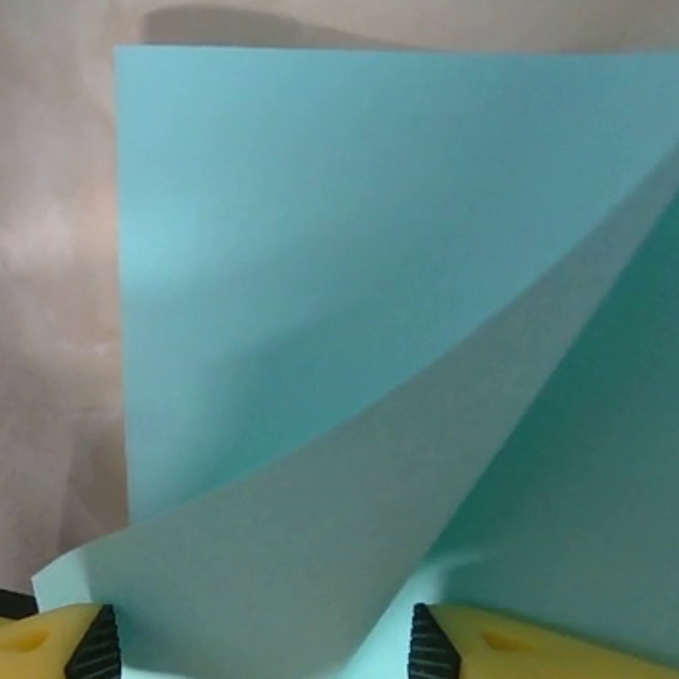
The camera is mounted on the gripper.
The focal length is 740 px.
Input: I need to line up with the teal paper sheet at [375, 241]. How far sideways? I need it in inches. Leave out the unit. Positive means right.
Output: 0.5
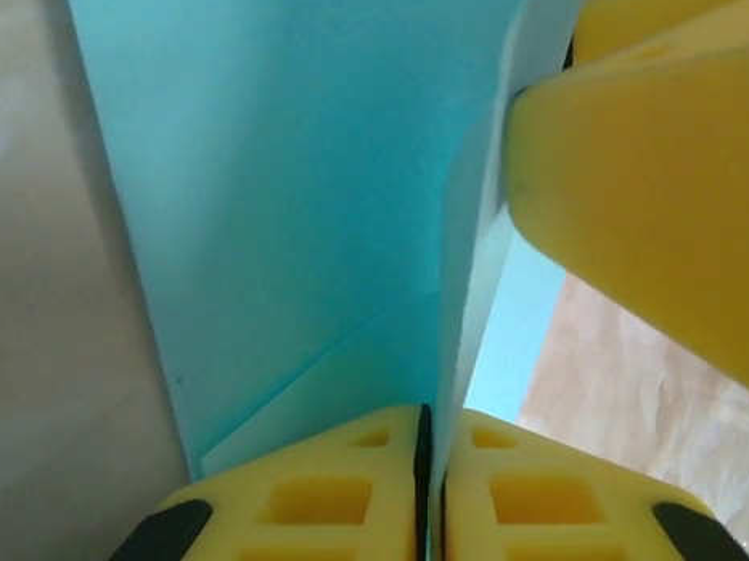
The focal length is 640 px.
Input: I need to line up with the teal paper sheet at [317, 7]. How far sideways? I need it in inches. Leave out the unit. Positive means right.
Output: -0.6
